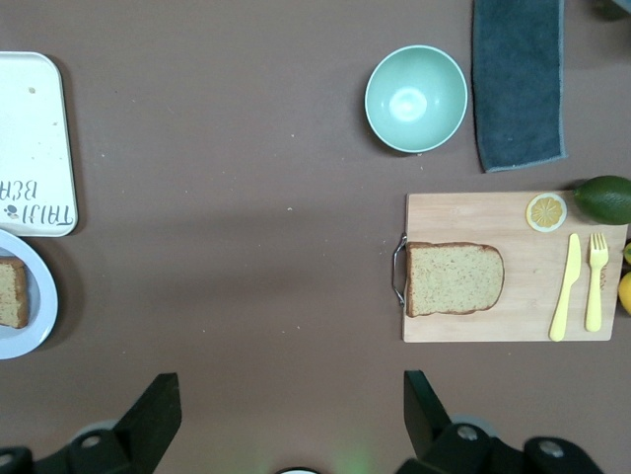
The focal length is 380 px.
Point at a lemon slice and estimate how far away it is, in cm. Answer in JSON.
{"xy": [546, 211], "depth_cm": 55.9}
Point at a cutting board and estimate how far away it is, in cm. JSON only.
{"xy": [478, 217], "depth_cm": 56.5}
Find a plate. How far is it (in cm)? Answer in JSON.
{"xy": [18, 343], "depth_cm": 60.7}
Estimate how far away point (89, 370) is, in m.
0.644
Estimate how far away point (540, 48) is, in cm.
52.1
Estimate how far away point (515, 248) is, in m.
0.573
